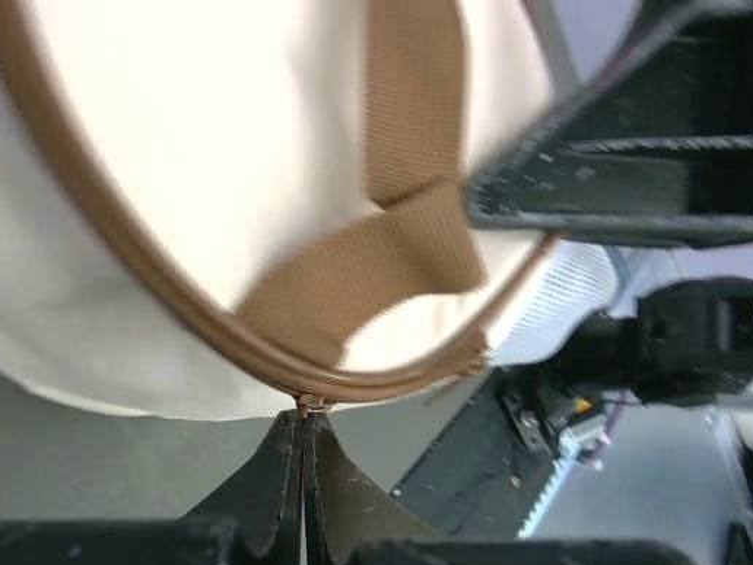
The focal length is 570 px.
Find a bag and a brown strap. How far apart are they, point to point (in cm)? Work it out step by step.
Bag: at (164, 240), depth ≈ 10.4 cm
Brown strap: at (410, 251), depth ≈ 12.8 cm
Offset across the image ≈ 5.0 cm
Depth offset = 12.8 − 10.4 = 2.4 cm
Distance = √(offset across the image² + depth offset²) = √(5.0² + 2.4²) = 5.5 cm
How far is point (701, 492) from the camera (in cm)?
68.3
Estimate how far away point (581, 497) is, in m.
0.518
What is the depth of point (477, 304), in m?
0.158
